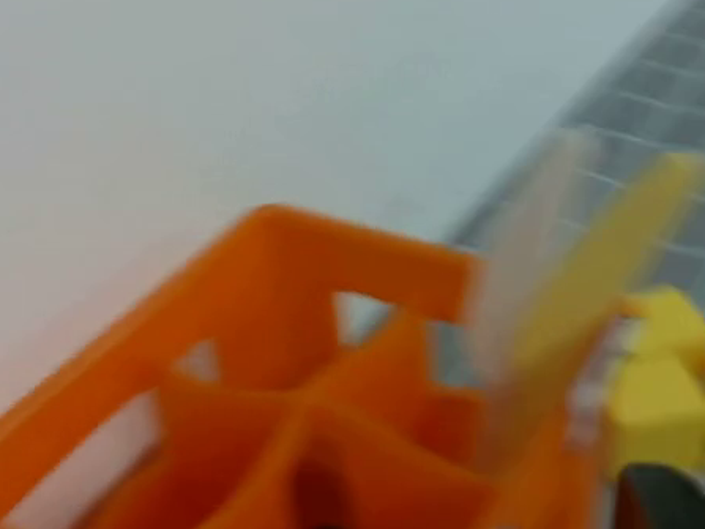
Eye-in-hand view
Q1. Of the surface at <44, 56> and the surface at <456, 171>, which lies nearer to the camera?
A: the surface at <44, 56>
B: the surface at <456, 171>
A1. A

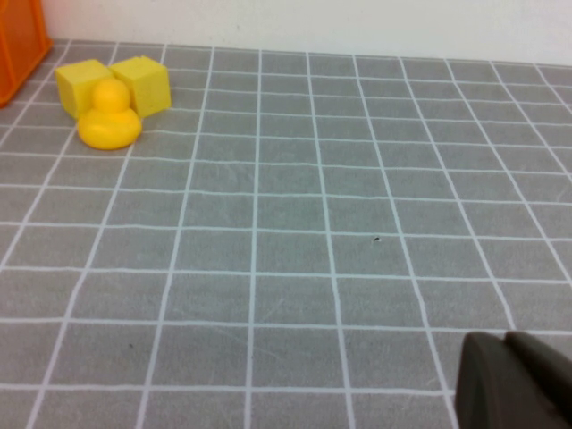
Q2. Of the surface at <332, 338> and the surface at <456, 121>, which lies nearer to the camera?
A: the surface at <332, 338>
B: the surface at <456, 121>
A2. A

